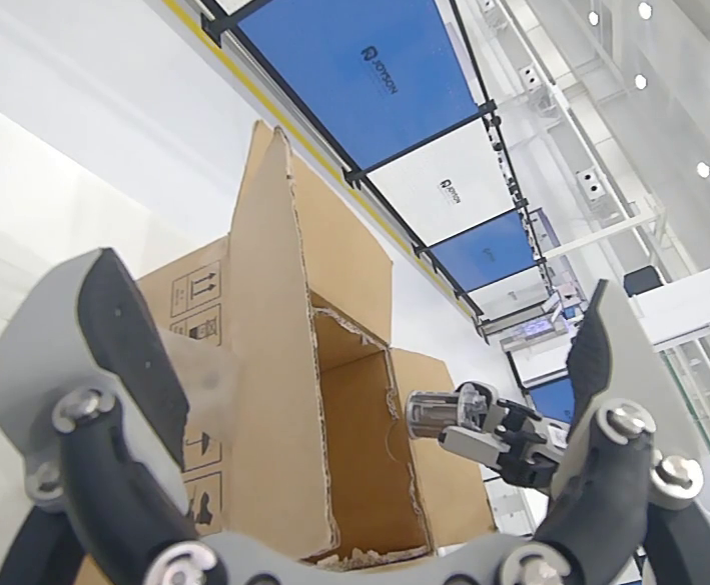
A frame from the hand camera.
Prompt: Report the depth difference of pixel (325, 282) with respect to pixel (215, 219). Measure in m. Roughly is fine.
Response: -1.3

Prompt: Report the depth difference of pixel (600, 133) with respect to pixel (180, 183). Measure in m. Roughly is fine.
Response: 4.9

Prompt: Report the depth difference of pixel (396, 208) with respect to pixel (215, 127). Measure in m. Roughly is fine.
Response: 1.8

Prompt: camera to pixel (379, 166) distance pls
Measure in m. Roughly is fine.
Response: 3.4

